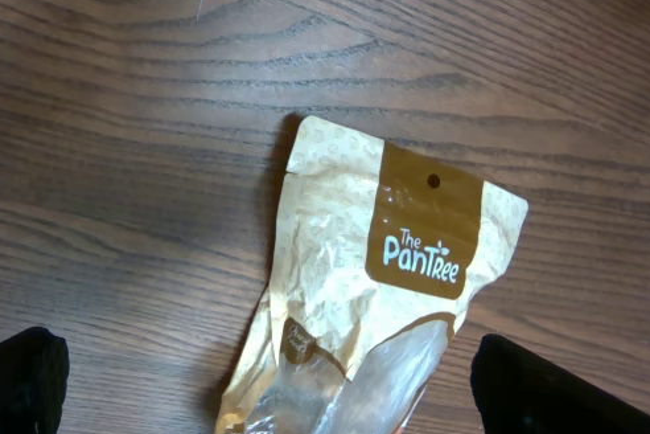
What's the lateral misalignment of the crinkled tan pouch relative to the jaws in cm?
right 6.3
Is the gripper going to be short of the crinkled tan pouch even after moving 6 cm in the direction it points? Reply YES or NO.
YES.
